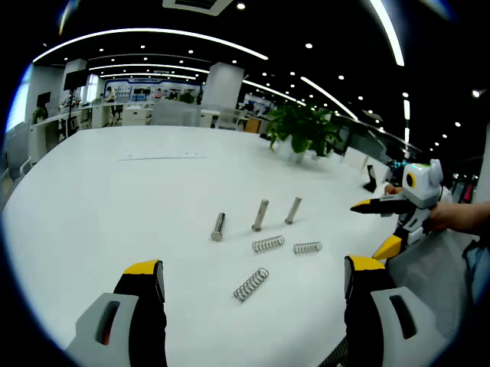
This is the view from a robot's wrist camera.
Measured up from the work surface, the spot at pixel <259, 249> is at 0.0 in.
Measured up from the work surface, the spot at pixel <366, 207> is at 3.3 in.
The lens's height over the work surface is 7.3 in.
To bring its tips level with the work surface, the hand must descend 3.4 in.
